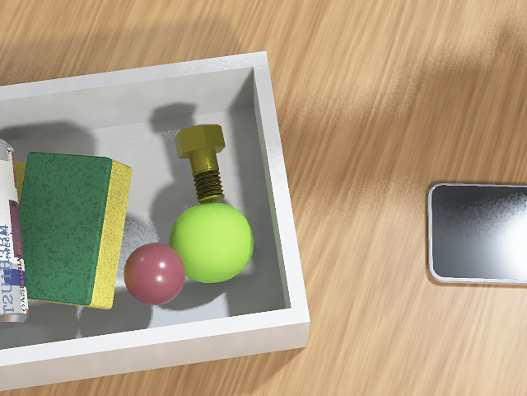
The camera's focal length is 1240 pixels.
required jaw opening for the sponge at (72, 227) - 3in.
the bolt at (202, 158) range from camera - 34in.
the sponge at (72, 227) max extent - 4in.
